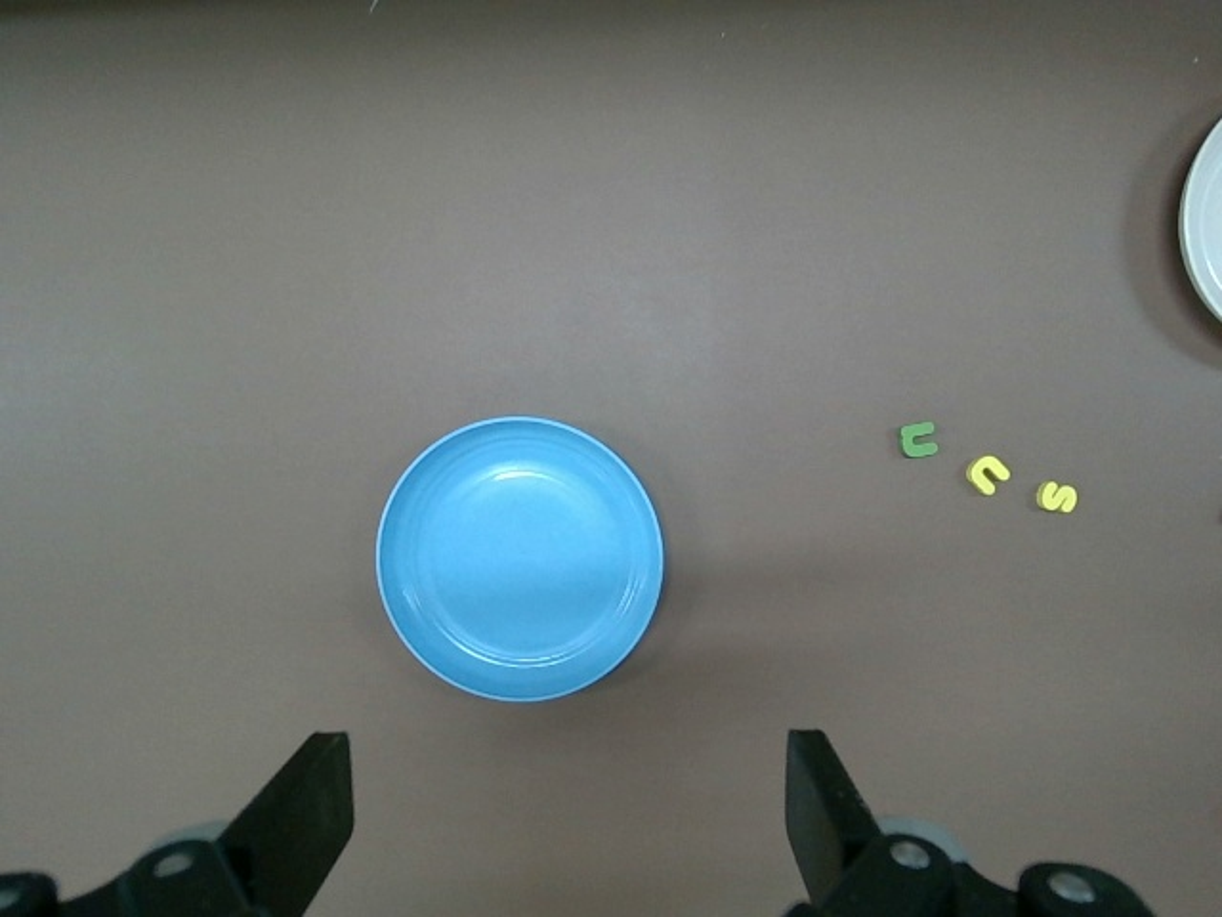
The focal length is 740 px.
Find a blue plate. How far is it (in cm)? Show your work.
Pixel: (520, 535)
Opposite edges: (377, 558), (661, 558)
Size in the image = 661 - 377 = 284 px
Physical size ≈ 19.7 cm
Distance from the camera = focal length × physical size / size in the image = 740 × 19.7 / 284 = 51.3 cm
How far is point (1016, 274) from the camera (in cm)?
51.9
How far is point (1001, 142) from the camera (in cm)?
51.5
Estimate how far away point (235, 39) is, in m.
0.518
